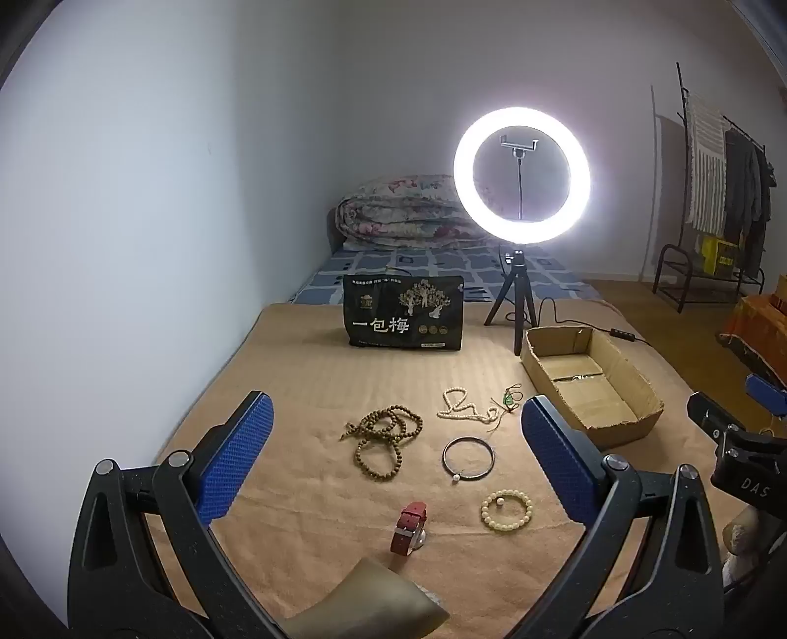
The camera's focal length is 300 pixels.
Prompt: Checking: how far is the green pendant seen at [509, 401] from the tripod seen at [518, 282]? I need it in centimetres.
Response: about 24.0 cm

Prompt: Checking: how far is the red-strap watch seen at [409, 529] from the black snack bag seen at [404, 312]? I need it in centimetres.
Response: about 40.7 cm

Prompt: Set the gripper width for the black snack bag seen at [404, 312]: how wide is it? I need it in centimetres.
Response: about 14.3 cm

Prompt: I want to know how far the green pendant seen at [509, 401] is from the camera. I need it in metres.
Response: about 0.444 m

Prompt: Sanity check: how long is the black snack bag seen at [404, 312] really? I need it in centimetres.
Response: about 23.2 cm

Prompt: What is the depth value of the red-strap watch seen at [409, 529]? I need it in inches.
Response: about 9.0 in

